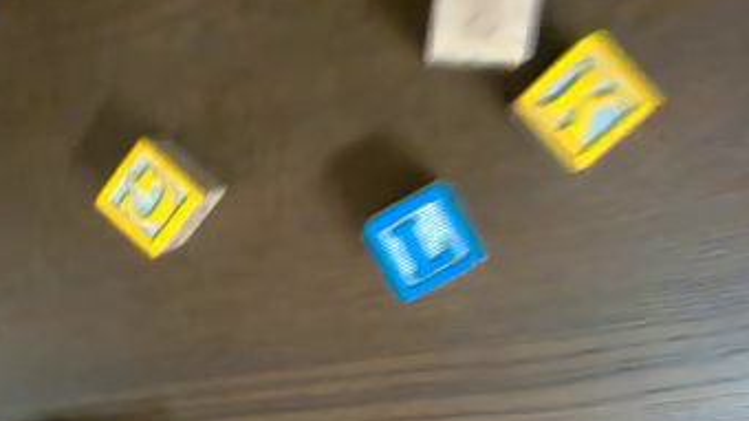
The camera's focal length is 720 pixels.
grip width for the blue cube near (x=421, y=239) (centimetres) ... 3
